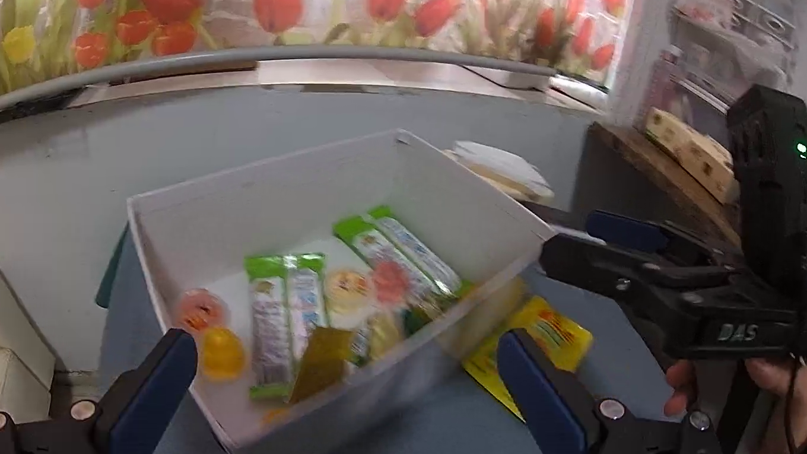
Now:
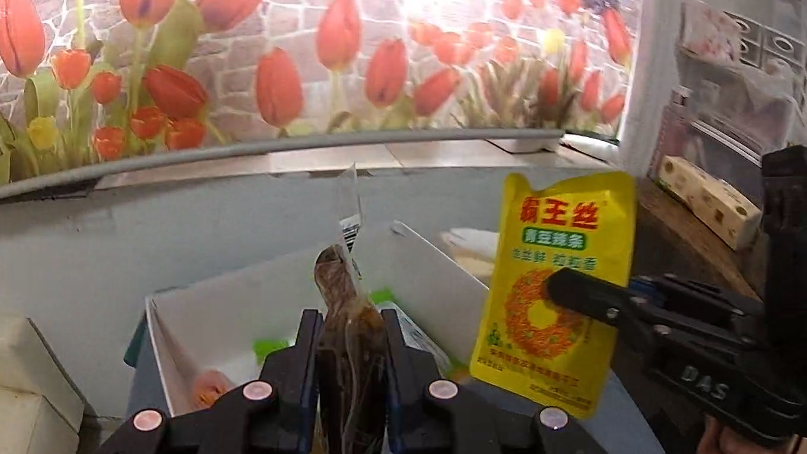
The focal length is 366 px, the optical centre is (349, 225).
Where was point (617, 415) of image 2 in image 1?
[625, 344]
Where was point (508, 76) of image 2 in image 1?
[507, 8]
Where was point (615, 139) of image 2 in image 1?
[603, 86]
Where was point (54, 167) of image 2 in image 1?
[28, 80]
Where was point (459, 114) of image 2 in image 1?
[457, 39]
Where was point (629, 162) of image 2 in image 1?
[617, 110]
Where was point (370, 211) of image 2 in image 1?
[363, 131]
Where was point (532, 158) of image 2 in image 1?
[523, 93]
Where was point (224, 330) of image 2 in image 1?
[214, 242]
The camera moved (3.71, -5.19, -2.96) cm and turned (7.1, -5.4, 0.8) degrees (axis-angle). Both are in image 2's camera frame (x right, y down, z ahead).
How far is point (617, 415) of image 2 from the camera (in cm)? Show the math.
Match in image 1: (625, 344)
Lens distortion: too large to triangulate
Estimated depth ≈ 29.8 cm
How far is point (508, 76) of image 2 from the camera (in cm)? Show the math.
Match in image 1: (507, 8)
Lens distortion: too large to triangulate
Estimated depth ≈ 50.9 cm
